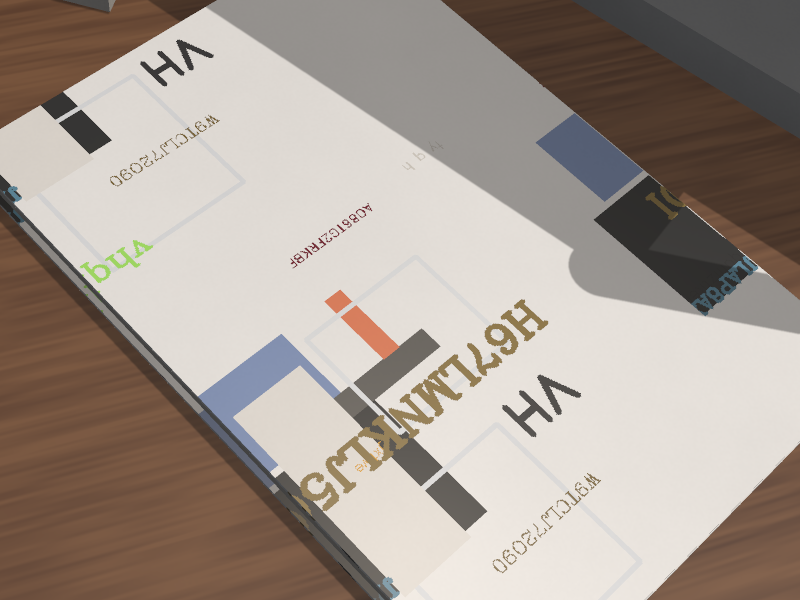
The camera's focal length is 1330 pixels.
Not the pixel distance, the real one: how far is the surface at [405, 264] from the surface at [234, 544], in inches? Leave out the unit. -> 2.9
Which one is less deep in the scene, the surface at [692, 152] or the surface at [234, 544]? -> surface at [234, 544]
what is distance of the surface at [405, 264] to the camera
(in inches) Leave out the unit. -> 11.7
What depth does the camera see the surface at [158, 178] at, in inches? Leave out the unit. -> 11.9
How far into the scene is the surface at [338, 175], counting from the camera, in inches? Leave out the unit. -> 12.1
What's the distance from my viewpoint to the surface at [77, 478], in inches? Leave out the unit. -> 10.8
